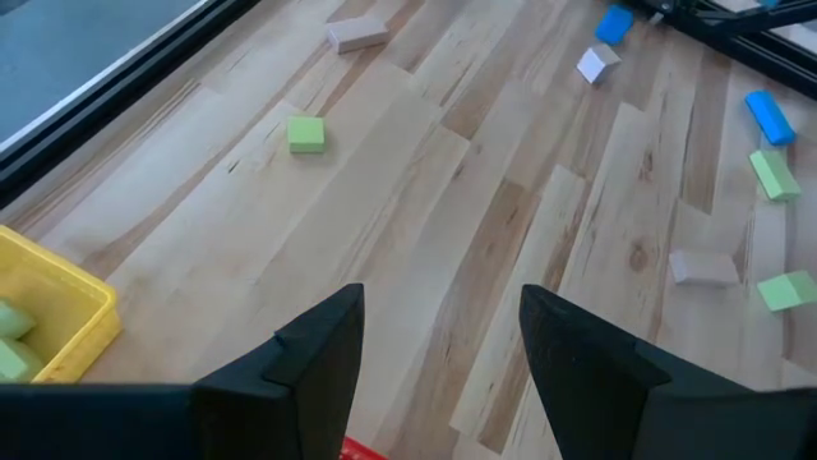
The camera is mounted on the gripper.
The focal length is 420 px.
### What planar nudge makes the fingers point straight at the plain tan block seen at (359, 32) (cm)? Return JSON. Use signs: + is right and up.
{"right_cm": -6.8, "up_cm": 10.8}

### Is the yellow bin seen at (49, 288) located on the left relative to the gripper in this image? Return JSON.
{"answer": true}

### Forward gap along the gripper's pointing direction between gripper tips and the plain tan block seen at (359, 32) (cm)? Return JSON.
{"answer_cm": 39.8}

